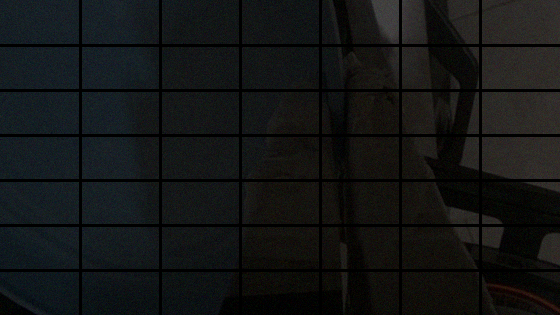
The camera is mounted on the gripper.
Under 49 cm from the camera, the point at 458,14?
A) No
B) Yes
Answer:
A
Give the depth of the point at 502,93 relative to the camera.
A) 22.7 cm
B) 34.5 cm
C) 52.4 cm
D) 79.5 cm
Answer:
D
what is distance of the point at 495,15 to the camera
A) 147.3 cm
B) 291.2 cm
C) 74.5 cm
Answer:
C
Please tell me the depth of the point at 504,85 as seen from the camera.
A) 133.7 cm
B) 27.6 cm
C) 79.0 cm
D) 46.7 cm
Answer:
C
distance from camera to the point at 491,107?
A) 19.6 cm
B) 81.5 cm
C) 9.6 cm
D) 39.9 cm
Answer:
B
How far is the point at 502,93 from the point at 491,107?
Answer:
3.0 cm
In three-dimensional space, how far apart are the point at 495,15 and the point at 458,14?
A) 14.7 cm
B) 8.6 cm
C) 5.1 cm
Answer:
C
